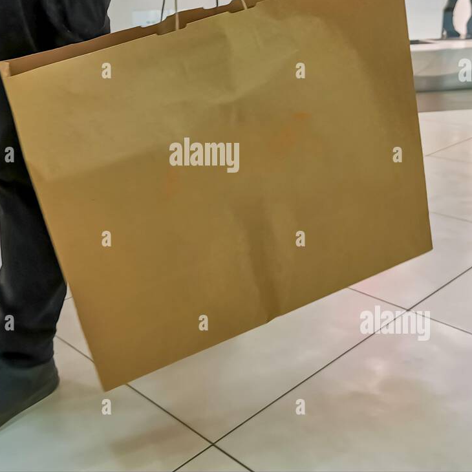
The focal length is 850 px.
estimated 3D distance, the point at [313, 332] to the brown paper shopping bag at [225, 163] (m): 0.64
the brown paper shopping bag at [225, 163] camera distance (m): 1.20
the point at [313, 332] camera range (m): 1.71
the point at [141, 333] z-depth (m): 1.21
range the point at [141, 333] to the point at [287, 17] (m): 0.49
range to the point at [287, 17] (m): 1.21
